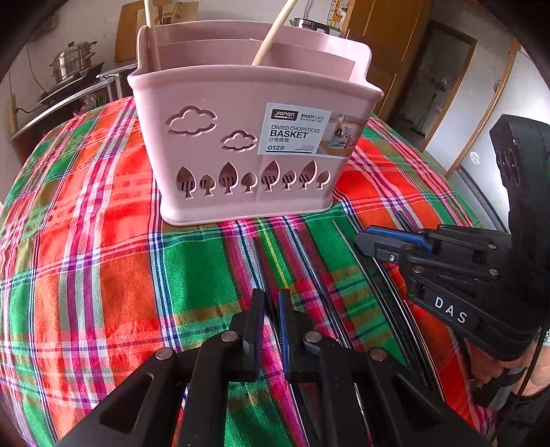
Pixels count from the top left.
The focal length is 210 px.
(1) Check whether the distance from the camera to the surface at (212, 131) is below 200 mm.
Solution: Yes.
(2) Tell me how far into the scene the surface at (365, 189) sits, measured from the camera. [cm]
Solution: 20.1 cm, roughly.
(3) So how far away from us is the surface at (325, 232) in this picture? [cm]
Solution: I'd say 16.2 cm.
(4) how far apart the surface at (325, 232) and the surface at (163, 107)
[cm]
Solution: The distance is about 13.9 cm.
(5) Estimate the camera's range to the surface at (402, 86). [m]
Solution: Somewhere near 1.140 m.
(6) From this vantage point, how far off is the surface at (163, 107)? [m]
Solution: Depth: 0.076 m.
